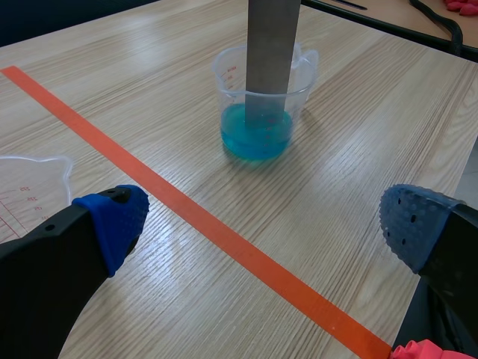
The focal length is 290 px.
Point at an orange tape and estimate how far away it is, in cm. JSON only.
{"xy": [347, 330], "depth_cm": 20.4}
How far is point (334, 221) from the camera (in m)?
0.27
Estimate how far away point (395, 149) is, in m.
0.33
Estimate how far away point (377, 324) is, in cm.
20.8
